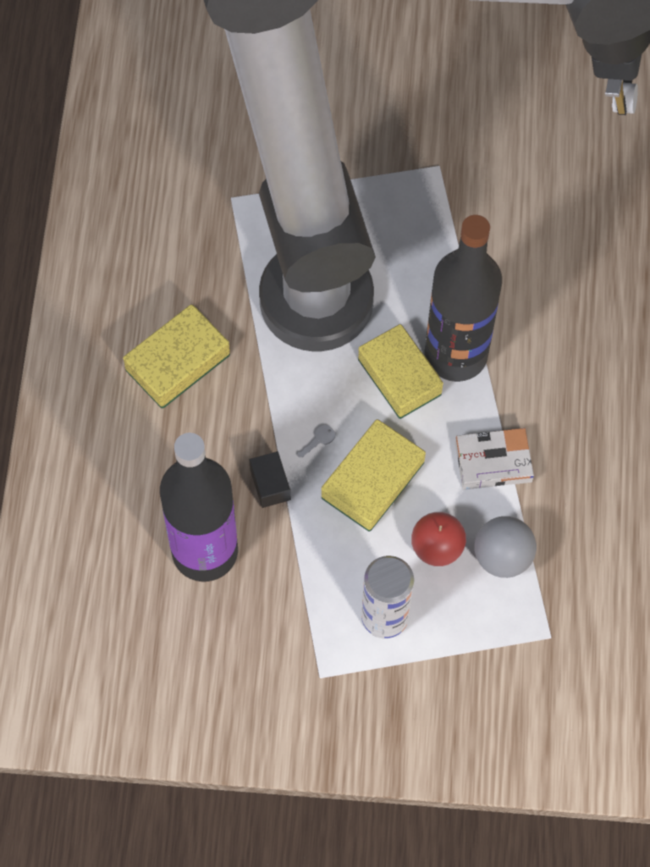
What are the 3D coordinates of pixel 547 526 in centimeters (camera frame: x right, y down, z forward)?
(25.4, 10.6, 221.3)

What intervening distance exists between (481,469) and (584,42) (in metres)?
0.51

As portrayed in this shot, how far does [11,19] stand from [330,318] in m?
1.54

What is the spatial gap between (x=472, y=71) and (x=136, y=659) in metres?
0.87

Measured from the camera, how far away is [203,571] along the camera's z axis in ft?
7.06

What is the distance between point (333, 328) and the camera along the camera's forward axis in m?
2.27

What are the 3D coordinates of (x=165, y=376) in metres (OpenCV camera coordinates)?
(-0.185, -0.066, 2.245)

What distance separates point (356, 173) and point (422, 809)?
3.532ft

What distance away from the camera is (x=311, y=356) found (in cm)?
229.4

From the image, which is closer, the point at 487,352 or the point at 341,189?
the point at 341,189

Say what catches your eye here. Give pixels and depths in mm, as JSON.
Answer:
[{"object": "bottle", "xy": [464, 305], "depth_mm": 2108}]

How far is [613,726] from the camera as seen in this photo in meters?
2.12

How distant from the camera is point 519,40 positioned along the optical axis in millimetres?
2477

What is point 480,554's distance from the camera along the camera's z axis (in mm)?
2147

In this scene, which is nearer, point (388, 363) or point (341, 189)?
point (341, 189)

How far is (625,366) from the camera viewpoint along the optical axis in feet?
7.53

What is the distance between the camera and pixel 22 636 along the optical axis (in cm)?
215.7
